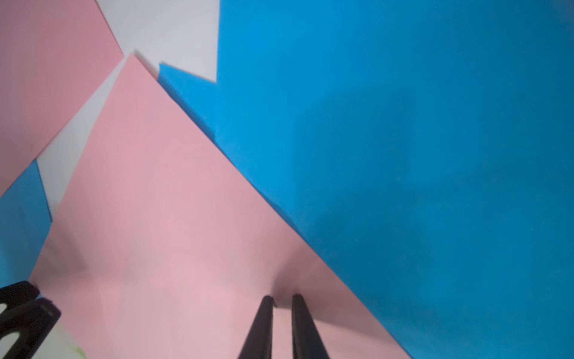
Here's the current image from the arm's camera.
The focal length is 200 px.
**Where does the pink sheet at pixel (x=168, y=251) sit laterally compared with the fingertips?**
Maybe 0.072 meters left.

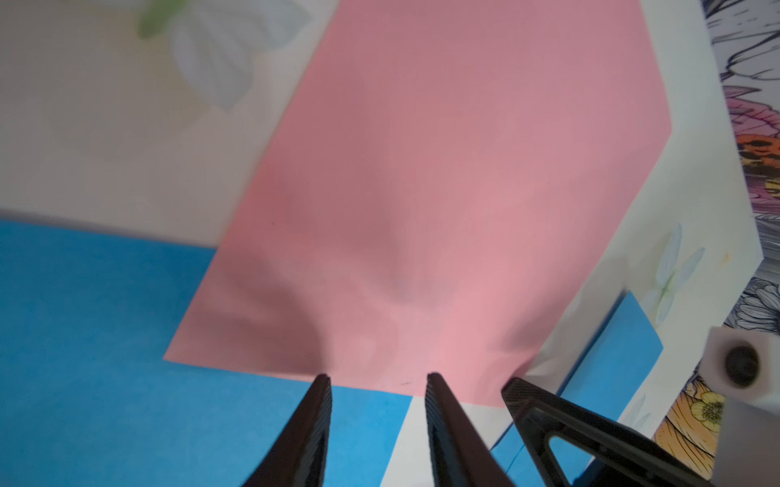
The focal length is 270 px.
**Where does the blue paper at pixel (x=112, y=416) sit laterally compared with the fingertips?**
Maybe 0.076 meters left.

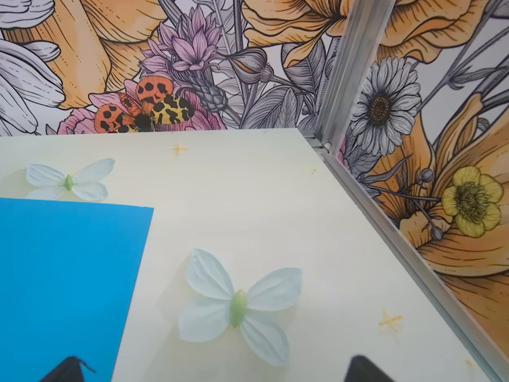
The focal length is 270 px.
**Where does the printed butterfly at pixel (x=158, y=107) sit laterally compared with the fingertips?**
Maybe 0.097 meters left.

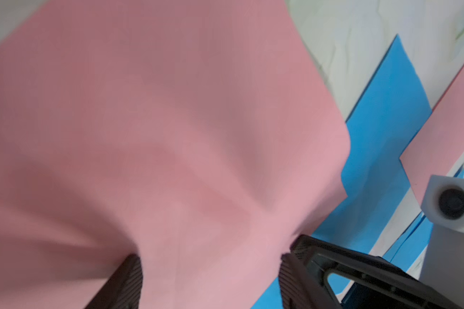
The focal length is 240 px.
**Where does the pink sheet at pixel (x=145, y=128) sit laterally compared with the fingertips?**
Maybe 0.022 meters left.

